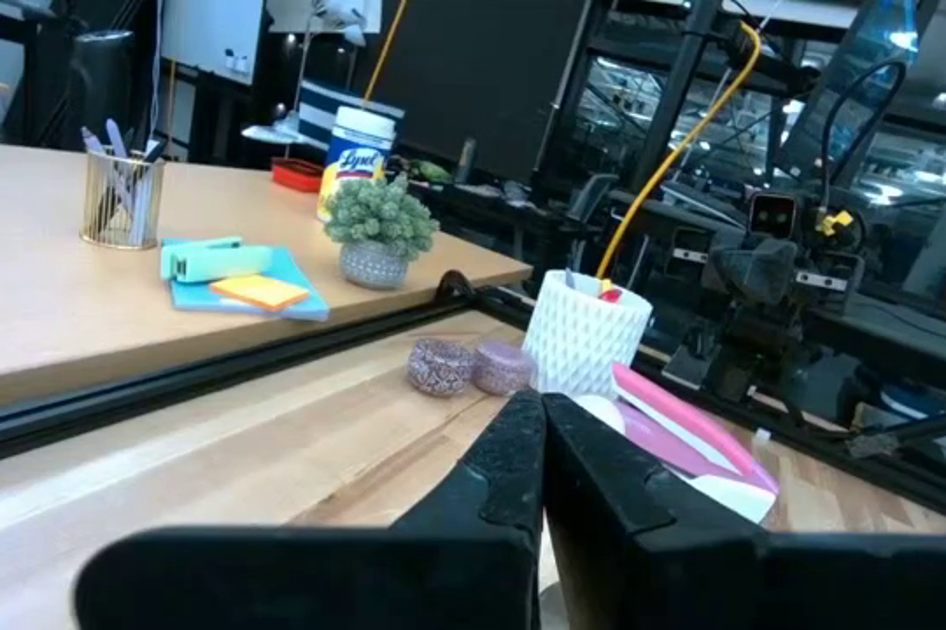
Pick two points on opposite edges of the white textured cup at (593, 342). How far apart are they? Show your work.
Real size ≈ 11.4 cm
Opposite edges: (531, 322), (632, 356)
Size in pixels = √((632 − 531)² + (356 − 322)²) = 107 px
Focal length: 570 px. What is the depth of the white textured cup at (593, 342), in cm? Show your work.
Depth = focal length × real size ÷ size in pixels = 570 × 11.4 ÷ 107 = 60.7 cm
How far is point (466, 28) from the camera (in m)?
3.570
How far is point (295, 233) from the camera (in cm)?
93.6
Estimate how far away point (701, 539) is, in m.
0.056
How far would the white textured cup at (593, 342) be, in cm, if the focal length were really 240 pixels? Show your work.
Depth = focal length × real size ÷ size in pixels = 240 × 11.4 ÷ 107 = 25.6 cm
